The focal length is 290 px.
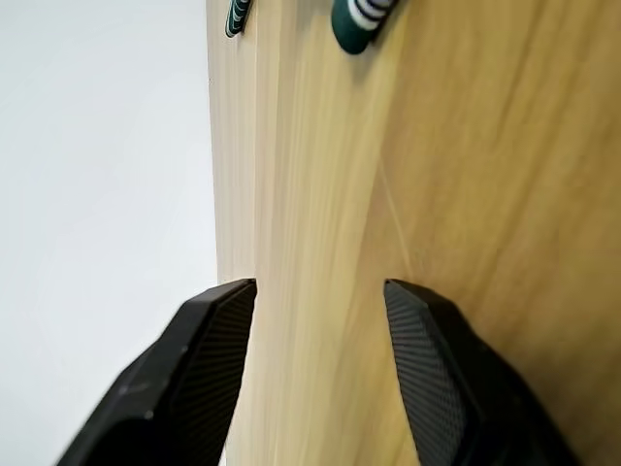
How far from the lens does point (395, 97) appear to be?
0.103 m

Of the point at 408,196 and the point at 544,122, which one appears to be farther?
the point at 408,196

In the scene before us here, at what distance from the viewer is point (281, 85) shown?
207mm

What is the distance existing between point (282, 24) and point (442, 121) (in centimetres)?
16.9

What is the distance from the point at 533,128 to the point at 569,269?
0.031 m

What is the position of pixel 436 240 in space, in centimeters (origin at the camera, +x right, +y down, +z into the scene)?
(3.9, -0.3, 9.3)

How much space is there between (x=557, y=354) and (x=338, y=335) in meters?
0.105

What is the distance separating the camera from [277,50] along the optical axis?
209 mm

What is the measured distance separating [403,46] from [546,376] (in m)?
0.104

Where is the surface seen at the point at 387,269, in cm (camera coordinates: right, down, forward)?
(2.9, 0.7, 11.6)

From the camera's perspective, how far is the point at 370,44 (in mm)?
113

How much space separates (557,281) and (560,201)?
0.057 ft

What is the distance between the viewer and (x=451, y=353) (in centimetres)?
6.1

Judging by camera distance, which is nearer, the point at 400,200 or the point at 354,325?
the point at 400,200

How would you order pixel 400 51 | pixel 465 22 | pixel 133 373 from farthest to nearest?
pixel 400 51, pixel 465 22, pixel 133 373

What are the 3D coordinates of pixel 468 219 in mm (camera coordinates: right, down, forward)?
(43, -9, 82)

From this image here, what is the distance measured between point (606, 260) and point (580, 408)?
0.108ft

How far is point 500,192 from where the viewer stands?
73 millimetres

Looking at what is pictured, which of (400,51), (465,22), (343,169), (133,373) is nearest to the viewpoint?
(133,373)

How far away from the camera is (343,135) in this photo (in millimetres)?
137

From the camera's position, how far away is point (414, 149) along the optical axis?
0.097 m

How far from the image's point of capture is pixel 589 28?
53 millimetres

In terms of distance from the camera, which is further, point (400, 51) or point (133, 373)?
point (400, 51)
